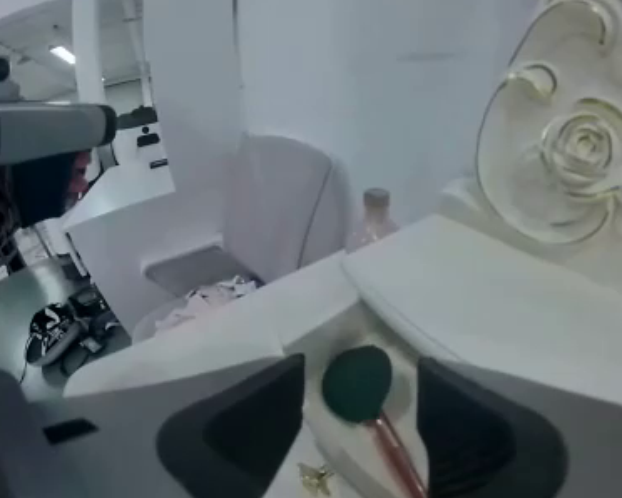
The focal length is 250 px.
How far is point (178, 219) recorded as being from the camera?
0.748 m

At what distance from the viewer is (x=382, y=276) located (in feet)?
0.561

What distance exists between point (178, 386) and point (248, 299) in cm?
12.3

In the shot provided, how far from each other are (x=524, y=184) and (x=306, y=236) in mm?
342

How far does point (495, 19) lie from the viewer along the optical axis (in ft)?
0.431

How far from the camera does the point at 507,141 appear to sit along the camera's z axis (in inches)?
5.72

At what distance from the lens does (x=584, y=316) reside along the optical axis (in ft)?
0.343

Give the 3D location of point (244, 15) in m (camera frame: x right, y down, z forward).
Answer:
(-0.204, -0.612, 0.522)

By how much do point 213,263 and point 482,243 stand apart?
0.799 metres

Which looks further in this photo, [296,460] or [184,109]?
[184,109]

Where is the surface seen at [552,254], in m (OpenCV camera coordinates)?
(0.188, 0.008, 0.143)

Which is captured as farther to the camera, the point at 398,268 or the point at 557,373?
the point at 398,268

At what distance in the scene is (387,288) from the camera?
16.1cm

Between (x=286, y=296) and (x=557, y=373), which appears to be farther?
(x=286, y=296)

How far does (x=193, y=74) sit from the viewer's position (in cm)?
59.4

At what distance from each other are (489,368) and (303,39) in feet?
1.710

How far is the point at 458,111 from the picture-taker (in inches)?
7.92

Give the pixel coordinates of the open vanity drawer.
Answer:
(306,425)
